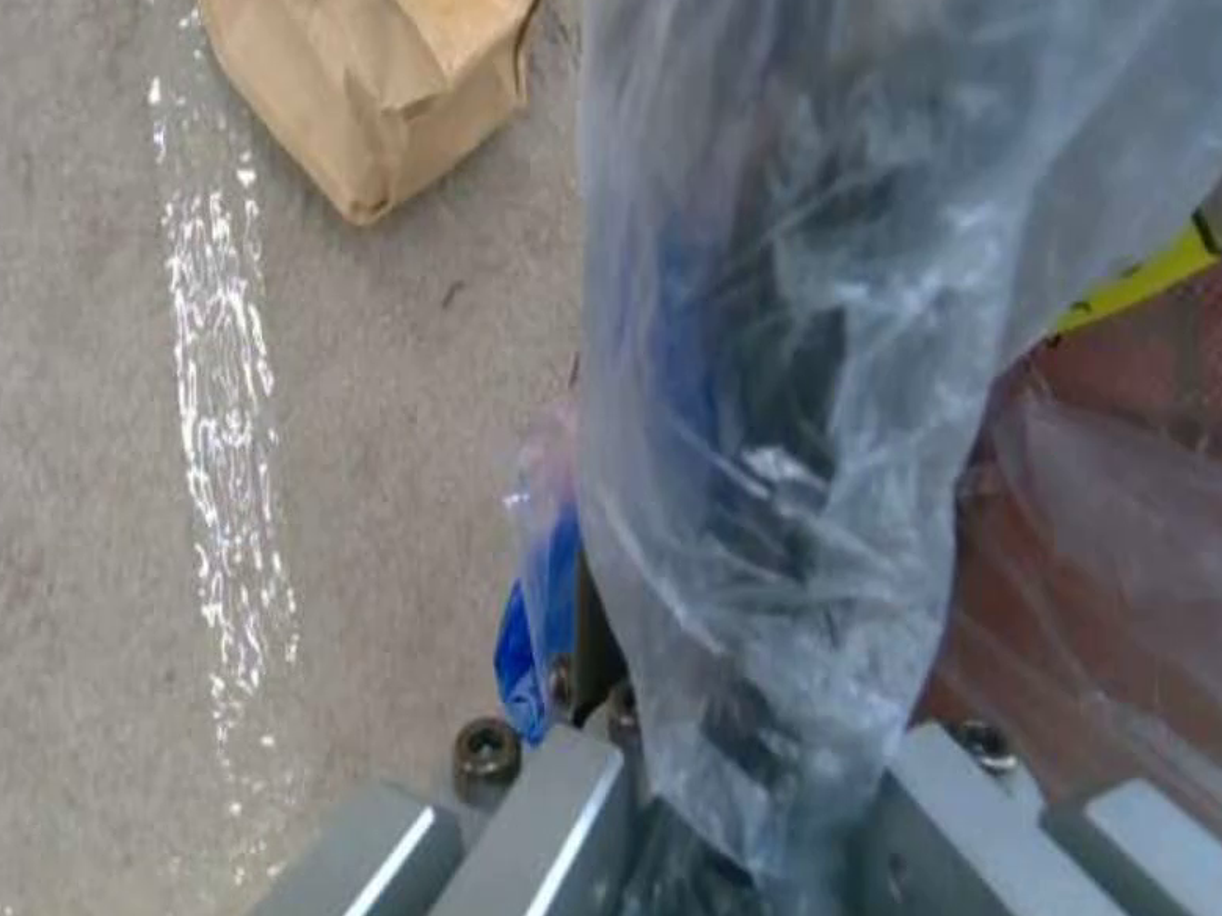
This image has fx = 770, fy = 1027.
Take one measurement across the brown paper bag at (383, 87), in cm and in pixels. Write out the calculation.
Actual span ~ 12.8 cm
Edge pixels: (236, 87), (526, 87)
Apparent span = 526 - 236 = 290 px
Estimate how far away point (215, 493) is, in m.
0.36
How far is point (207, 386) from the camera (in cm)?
35.5
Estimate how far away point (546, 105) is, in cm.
38.6
